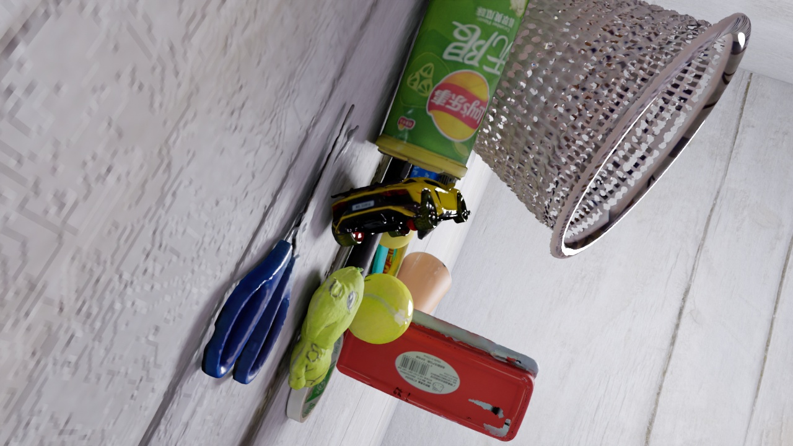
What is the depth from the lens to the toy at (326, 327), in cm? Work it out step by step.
Edge pixels: (352, 267), (292, 389)
Real span across the view ≈ 10.2 cm
Span in pixels = √((352 − 292)² + (389 − 267)²) = 136 px
Focal length ≈ 570 px
Depth = focal length × real span / span in pixels = 570 × 10.2 / 136 = 42.8 cm
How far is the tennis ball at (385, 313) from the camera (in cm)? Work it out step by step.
Edge pixels: (394, 276), (372, 344)
Real span across the view ≈ 6.7 cm
Span in pixels = √((394 − 372)² + (344 − 276)²) = 71 px
Depth = focal length × real span / span in pixels = 570 × 6.7 / 71 = 53.8 cm
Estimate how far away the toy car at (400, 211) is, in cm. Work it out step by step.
Edge pixels: (331, 218), (465, 202)
Real span across the view ≈ 10.0 cm
Span in pixels = √((465 − 331)² + (218 − 202)²) = 135 px
Depth = focal length × real span / span in pixels = 570 × 10.0 / 135 = 42.2 cm
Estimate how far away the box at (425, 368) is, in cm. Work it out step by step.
Edge pixels: (346, 332), (528, 406)
Real span across the view ≈ 21.1 cm
Span in pixels = √((528 − 346)² + (406 − 332)²) = 196 px
Depth = focal length × real span / span in pixels = 570 × 21.1 / 196 = 61.4 cm
